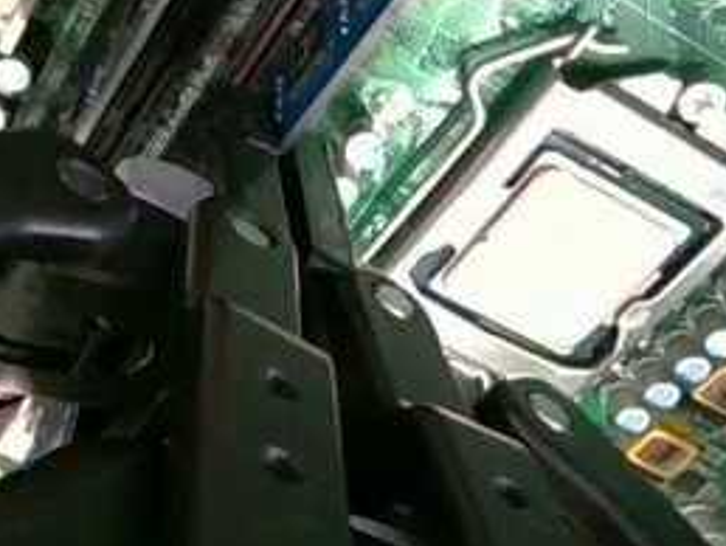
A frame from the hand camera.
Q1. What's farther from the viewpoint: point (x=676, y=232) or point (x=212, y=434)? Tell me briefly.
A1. Probably point (x=676, y=232).

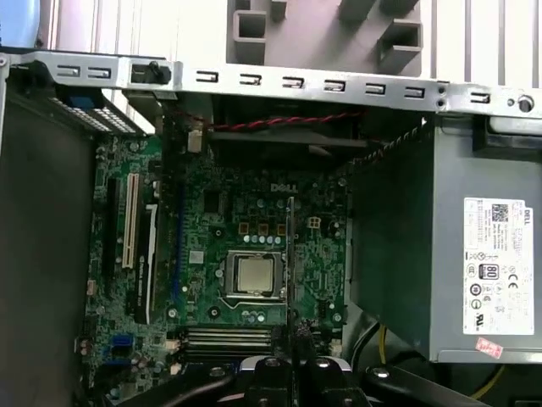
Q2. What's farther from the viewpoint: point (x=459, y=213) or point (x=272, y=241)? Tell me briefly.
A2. Probably point (x=272, y=241).

